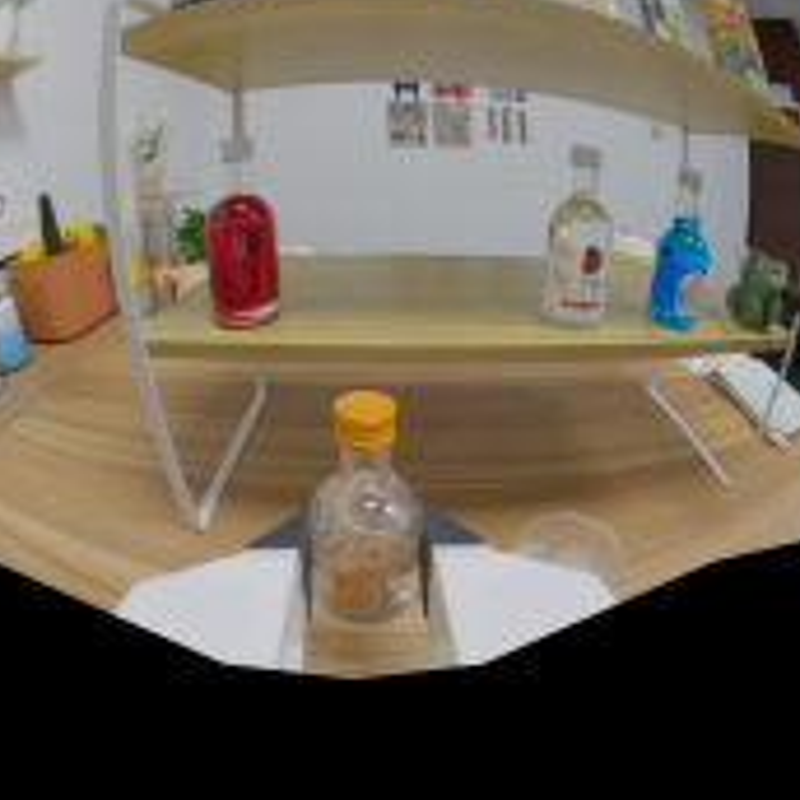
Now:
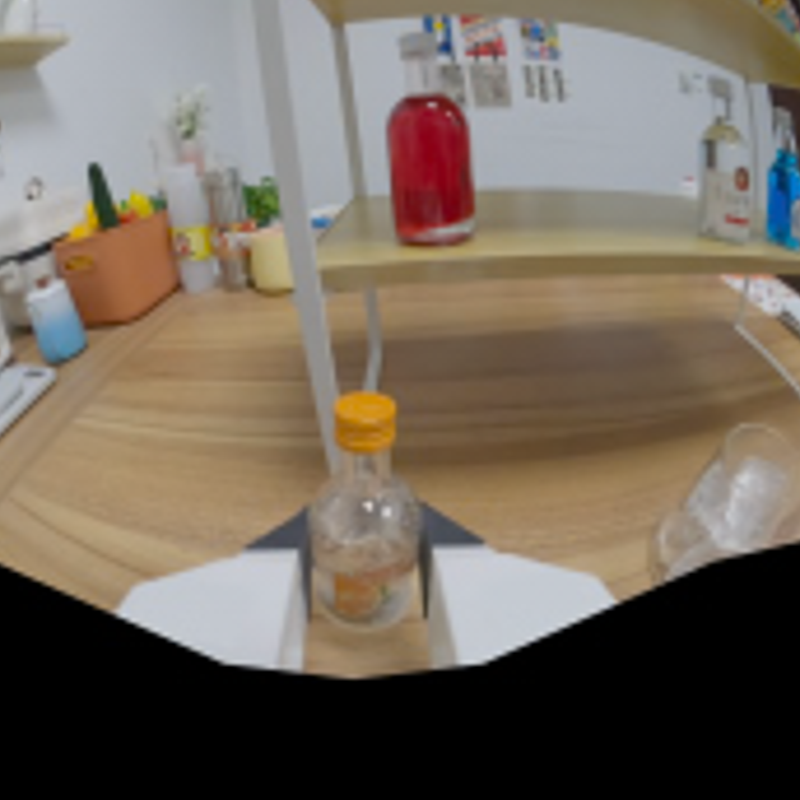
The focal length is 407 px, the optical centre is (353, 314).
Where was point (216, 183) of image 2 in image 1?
[152, 220]
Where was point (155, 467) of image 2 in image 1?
[65, 475]
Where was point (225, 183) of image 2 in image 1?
[160, 221]
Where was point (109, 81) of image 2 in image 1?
[79, 99]
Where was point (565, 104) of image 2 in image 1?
[526, 147]
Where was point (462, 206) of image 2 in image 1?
[265, 297]
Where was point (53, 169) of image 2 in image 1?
[16, 187]
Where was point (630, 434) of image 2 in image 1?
[479, 496]
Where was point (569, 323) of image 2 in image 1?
[458, 378]
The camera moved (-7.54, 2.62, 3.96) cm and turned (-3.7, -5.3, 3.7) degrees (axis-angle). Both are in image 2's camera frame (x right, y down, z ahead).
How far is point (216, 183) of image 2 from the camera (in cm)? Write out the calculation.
Match in image 1: (152, 220)
Lens distortion: too large to triangulate
Depth by eye ≈ 58.0 cm
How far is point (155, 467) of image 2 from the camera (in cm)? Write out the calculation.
Match in image 1: (65, 475)
Lens distortion: too large to triangulate
Depth by eye ≈ 28.2 cm
